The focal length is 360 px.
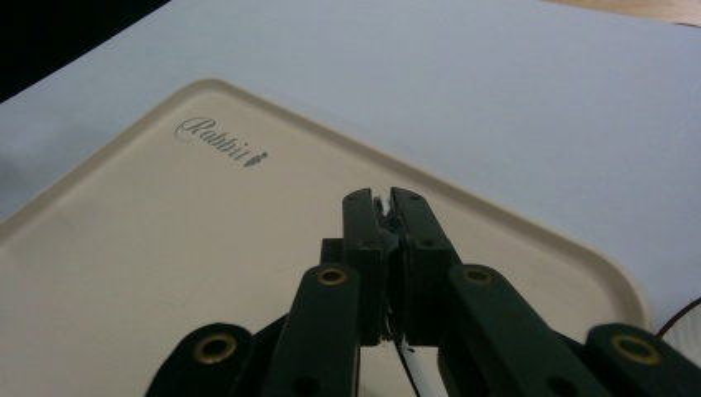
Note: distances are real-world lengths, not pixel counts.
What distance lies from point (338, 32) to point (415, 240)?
33.0 cm

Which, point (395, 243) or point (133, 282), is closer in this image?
point (395, 243)

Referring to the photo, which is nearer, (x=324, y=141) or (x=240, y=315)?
(x=240, y=315)

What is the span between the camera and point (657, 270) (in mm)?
183

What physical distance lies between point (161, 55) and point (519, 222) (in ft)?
1.309

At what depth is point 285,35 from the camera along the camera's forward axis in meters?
0.374

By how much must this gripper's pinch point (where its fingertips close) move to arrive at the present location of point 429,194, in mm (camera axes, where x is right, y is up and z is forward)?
(42, 11, 116)

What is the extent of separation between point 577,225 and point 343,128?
0.563 feet

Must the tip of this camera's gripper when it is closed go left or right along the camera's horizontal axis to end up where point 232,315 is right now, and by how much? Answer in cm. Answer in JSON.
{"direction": "left", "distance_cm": 7.7}

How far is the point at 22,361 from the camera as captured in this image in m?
0.217

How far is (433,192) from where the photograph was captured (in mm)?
228

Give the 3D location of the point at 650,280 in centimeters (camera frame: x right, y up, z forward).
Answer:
(15.3, -4.1, 18.1)

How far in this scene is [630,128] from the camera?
233 millimetres

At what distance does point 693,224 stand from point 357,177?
0.190m

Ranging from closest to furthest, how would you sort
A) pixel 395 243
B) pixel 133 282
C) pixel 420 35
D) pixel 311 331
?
pixel 311 331 → pixel 395 243 → pixel 133 282 → pixel 420 35

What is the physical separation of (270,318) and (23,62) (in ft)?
1.661

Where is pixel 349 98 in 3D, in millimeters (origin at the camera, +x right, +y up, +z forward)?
(1, 84, 300)

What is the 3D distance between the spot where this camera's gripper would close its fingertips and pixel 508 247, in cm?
12.0

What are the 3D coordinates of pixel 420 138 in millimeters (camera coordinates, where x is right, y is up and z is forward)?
(52, 45, 261)

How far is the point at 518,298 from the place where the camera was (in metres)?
0.066

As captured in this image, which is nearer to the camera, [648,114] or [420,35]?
[648,114]

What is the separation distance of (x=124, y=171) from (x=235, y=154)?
99mm

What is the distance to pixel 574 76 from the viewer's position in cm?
26.8

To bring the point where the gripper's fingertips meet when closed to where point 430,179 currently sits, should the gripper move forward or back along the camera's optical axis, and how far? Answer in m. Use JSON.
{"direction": "forward", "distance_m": 0.116}

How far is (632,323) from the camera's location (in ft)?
0.541

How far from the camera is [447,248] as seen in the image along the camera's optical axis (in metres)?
0.079

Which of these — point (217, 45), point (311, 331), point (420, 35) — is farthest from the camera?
point (217, 45)
